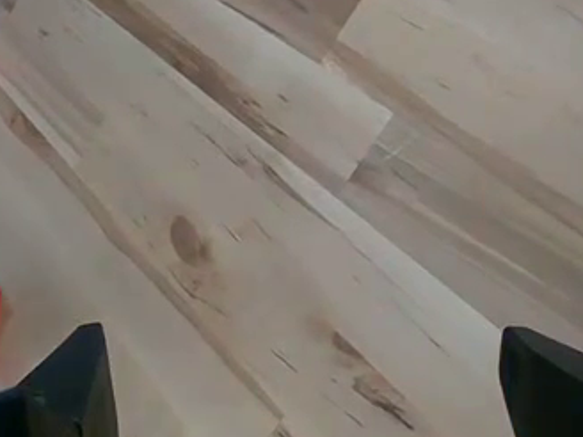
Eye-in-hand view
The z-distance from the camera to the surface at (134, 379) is 12 inches.
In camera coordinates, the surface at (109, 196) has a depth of 13 inches.
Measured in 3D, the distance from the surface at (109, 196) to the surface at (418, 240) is 8 inches.
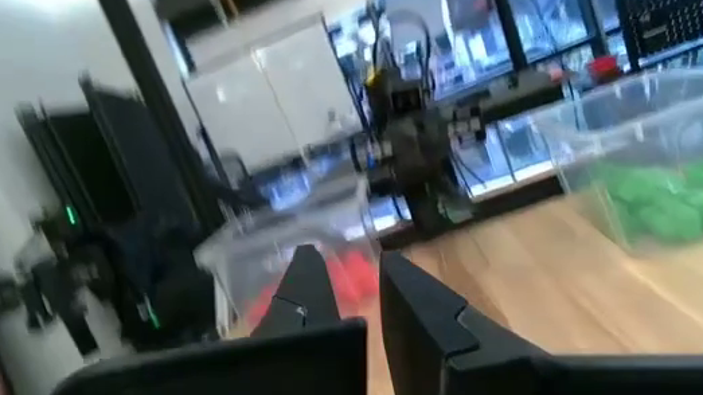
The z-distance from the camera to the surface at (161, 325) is 34 inches.
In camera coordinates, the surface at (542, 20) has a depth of 134 inches.
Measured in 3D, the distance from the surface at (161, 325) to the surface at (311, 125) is 103 inches.
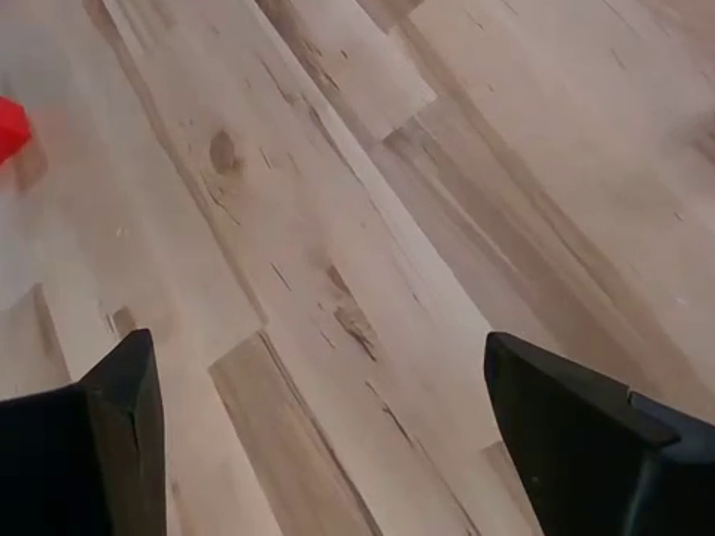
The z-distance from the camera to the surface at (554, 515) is 3 inches.
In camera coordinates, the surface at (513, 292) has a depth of 8 inches.
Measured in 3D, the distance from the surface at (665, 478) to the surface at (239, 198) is 9 inches.
